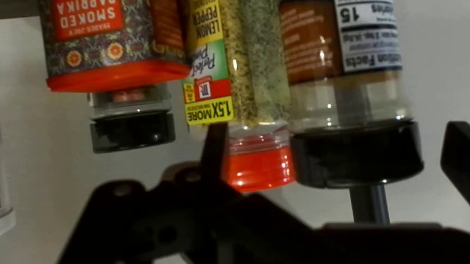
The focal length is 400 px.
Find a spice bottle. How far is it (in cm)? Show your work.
Location: (354, 129)
Opposite edges: (284, 49), (396, 34)
Span in the image = √((396 - 284)² + (49 - 34)²) = 113 px
Real span ≈ 4.5 cm
Depth = focal length × real span / span in the image = 400 × 4.5 / 113 = 15.9 cm
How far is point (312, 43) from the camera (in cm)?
15.3
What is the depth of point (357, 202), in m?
0.329
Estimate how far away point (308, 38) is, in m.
0.154
